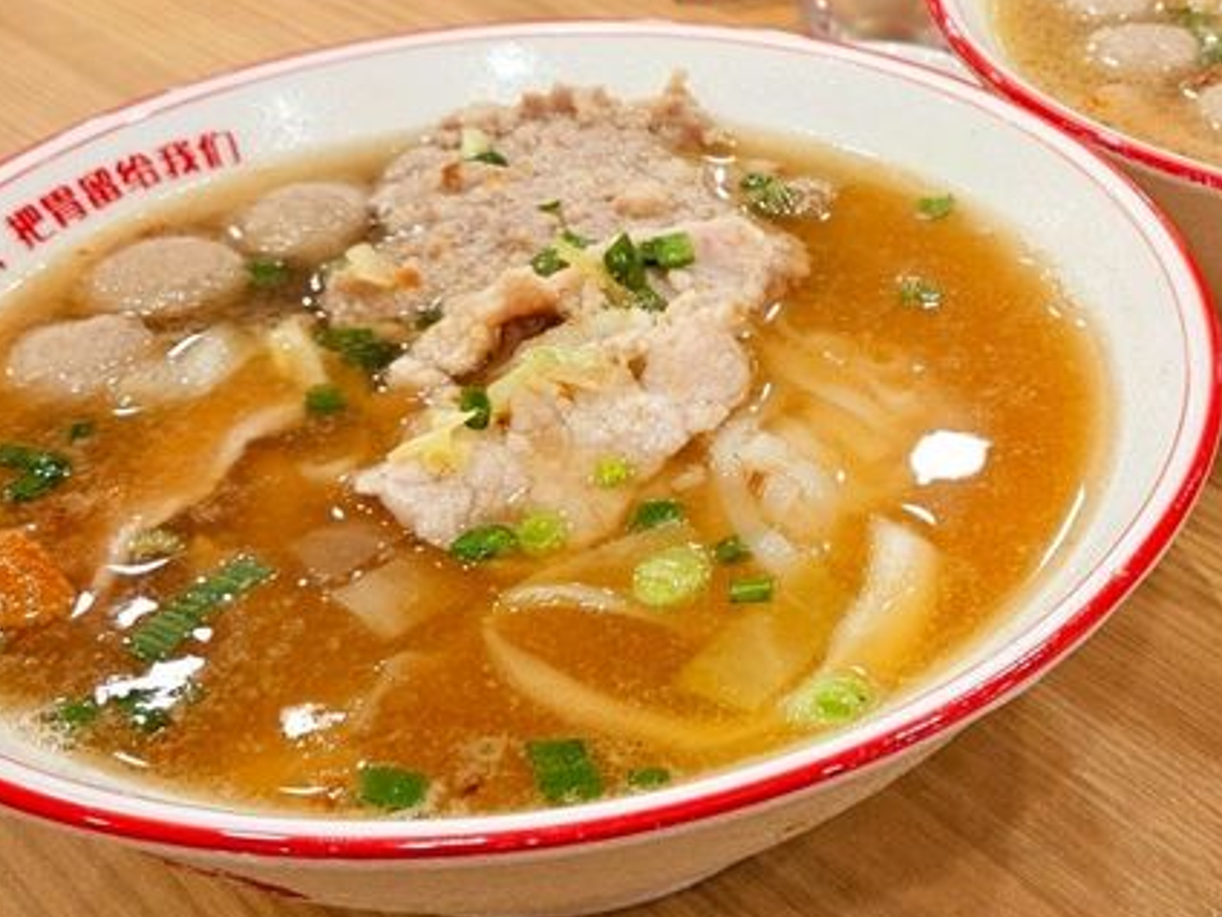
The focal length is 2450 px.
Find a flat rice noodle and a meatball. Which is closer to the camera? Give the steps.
Flat rice noodle: at (609, 707), depth ≈ 40.6 cm
Meatball: at (165, 278), depth ≈ 47.9 cm
Comparison: 40.6 < 47.9
Closer to the camera: flat rice noodle
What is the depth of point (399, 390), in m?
0.46
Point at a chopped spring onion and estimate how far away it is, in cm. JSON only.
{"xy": [194, 607], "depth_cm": 42.1}
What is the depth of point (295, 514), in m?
0.44
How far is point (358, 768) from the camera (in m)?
0.40
